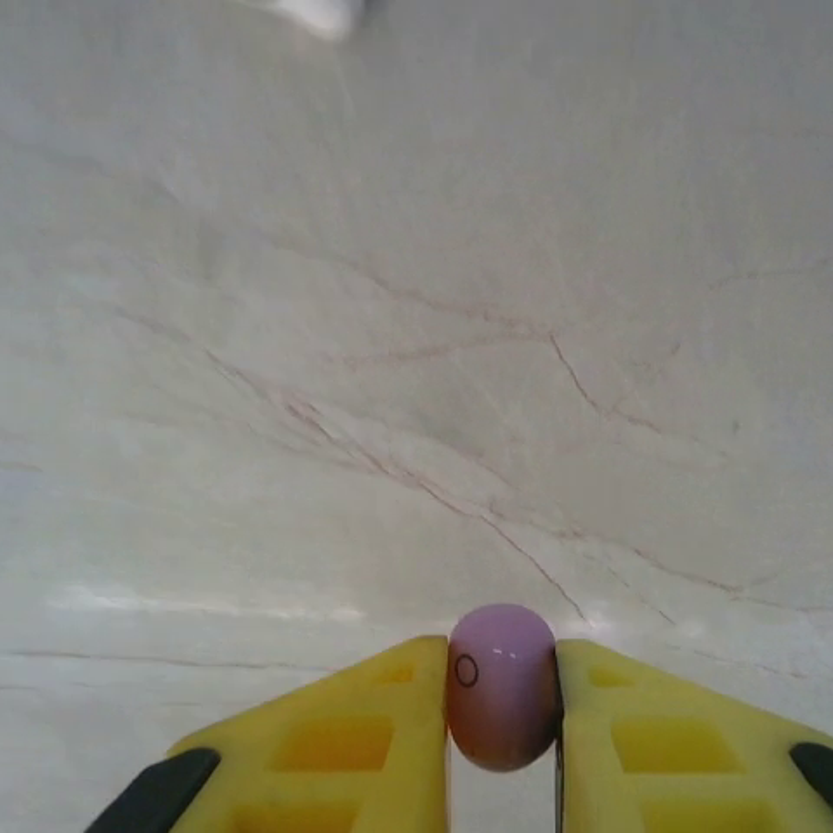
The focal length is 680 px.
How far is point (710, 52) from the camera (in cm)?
12.2
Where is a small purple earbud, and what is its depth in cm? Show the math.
Pixel: (502, 684)
Edges: (504, 604), (504, 771)
Apparent size = 771 - 604 = 167 px
Physical size ~ 1.9 cm
Depth = focal length * physical size / apparent size = 680 * 1.9 / 167 = 7.7 cm
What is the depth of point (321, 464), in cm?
13.0
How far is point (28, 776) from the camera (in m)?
0.136
